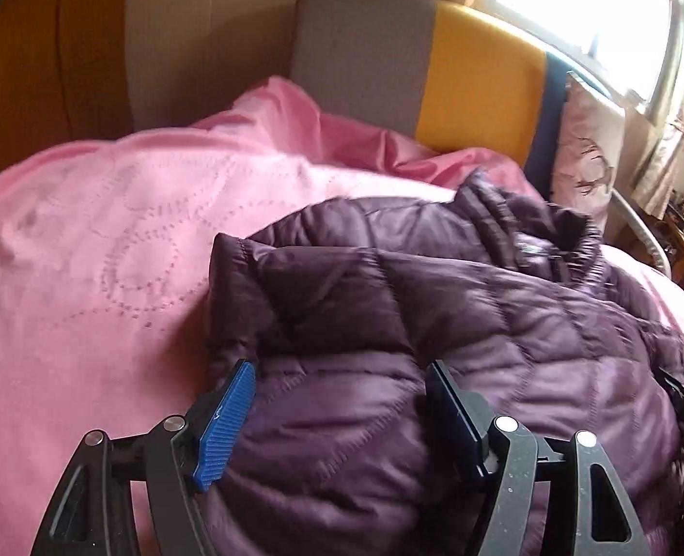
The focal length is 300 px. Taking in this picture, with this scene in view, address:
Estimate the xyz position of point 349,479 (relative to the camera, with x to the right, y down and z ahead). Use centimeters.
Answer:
(0.3, 6.6, 8.2)

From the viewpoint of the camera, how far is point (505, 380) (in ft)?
0.343

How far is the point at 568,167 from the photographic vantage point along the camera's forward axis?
671mm

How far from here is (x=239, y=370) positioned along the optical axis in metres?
0.098

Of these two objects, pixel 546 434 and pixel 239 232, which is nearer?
pixel 546 434

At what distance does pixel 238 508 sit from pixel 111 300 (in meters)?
0.153

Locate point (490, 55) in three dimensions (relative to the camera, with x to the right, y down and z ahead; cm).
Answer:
(41.9, -63.6, 59.6)

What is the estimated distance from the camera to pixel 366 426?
9.4 cm

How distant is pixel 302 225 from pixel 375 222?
0.154 ft

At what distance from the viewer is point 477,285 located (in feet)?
0.424

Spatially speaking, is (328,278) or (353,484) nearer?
(353,484)

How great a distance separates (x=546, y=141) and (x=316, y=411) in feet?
3.288

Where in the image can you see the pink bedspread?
[74, 257]

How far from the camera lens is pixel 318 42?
62.1cm

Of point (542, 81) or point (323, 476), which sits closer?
point (323, 476)

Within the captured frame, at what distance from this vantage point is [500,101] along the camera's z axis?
66.9cm

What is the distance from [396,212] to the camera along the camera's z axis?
19.8 cm

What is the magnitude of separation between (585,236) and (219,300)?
32.4 cm
